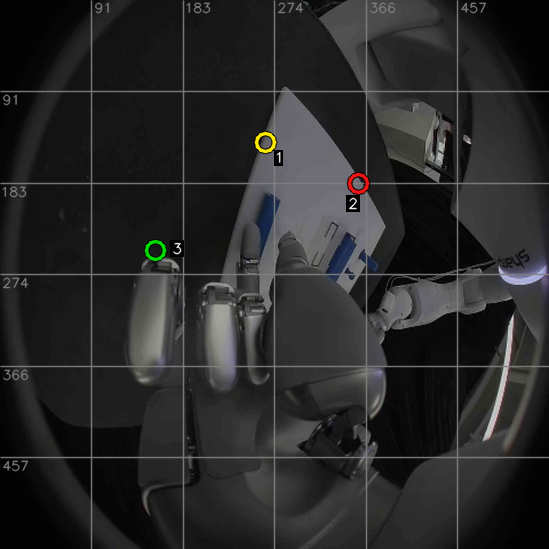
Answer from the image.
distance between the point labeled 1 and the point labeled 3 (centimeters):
11
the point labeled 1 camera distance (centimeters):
11
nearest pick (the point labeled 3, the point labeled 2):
point labeled 3
